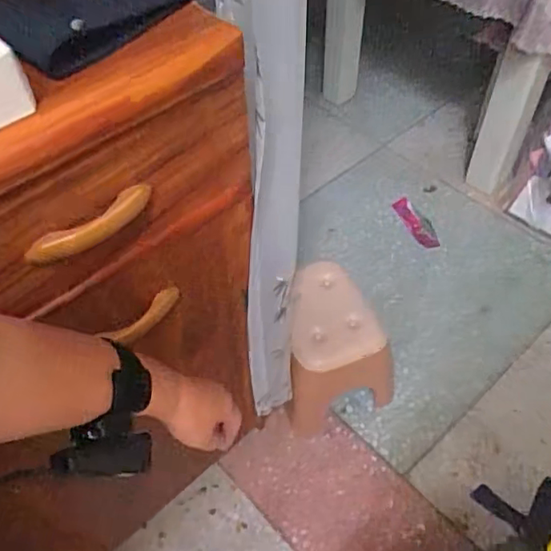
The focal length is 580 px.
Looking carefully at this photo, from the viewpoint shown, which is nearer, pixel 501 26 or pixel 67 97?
pixel 67 97

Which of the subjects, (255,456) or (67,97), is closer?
(67,97)

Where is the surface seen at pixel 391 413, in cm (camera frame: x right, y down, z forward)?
(26.5, 31.6, 131.7)

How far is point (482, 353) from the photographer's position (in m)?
1.423

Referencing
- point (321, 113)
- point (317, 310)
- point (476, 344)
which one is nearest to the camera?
point (317, 310)

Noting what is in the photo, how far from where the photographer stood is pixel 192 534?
1151 millimetres

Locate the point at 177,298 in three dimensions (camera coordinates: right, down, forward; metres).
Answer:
(-0.119, 0.028, 0.700)

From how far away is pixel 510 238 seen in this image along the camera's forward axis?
167.3 centimetres

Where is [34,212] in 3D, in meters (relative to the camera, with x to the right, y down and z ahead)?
(-0.210, -0.055, 0.501)

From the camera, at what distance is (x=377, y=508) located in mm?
1175

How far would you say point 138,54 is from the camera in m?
0.512

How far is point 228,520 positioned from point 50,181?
894 mm

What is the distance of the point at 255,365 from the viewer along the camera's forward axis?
1.034 metres

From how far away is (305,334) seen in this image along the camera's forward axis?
1194 millimetres

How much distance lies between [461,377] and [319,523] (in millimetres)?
486

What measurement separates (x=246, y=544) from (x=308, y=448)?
24.4cm

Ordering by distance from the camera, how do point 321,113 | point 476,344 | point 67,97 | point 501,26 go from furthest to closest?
point 321,113 → point 501,26 → point 476,344 → point 67,97

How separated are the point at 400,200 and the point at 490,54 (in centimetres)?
54.4

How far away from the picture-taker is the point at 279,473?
1246mm

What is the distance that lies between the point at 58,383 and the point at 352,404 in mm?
1028

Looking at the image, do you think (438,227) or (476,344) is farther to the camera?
(438,227)

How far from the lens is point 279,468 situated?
1253mm

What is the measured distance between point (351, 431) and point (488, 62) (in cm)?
124.8
